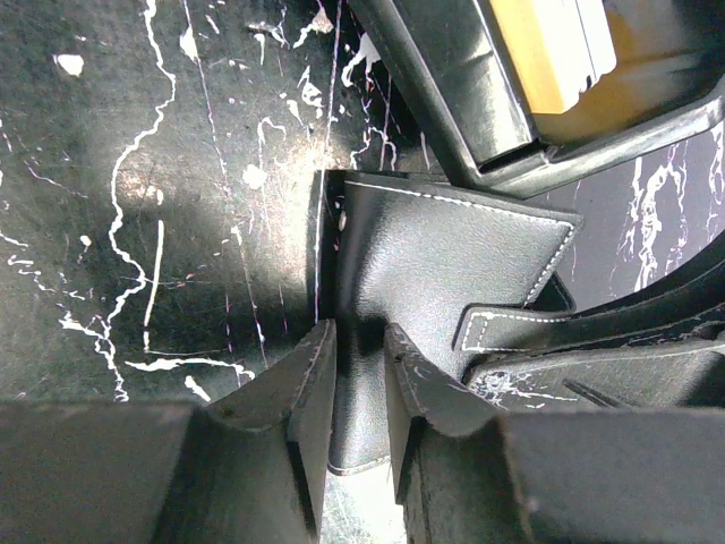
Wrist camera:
- Tell me the distance from the camera to the card holder at (442,251).
- 0.138 meters
- Tell me the distance from the camera to the credit cards at (549,47).
- 0.103 meters
- Tell me the distance from the camera to pixel (145,229).
- 0.114 meters
- Tell me the distance from the camera to pixel (392,366).
- 0.110 meters
- Tell me the distance from the camera to pixel (283,236).
- 0.136 meters
- Tell me the distance from the camera to pixel (569,365).
- 0.152 meters
- Say which is nearer to the lens: pixel (273,334) or pixel (451,33).
- Pixel (451,33)
- distance camera pixel (61,210)
- 0.103 meters
